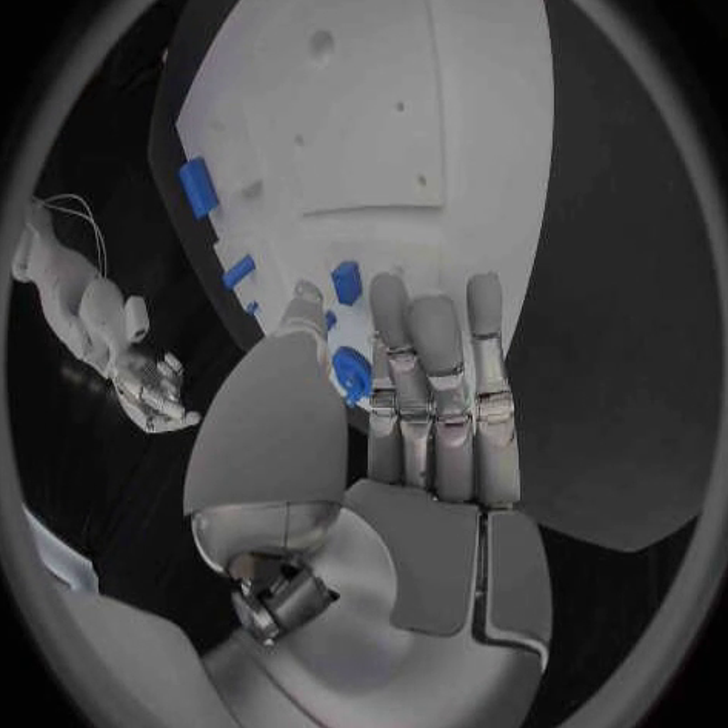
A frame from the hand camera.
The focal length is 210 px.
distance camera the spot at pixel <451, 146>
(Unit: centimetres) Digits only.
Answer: 7.5
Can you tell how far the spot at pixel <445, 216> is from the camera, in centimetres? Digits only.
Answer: 9.7
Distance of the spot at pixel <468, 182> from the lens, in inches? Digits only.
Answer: 3.2
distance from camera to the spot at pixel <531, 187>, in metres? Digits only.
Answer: 0.066
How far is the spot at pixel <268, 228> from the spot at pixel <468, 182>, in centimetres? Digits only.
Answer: 17.2
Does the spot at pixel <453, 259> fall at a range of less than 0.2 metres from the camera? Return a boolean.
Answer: True
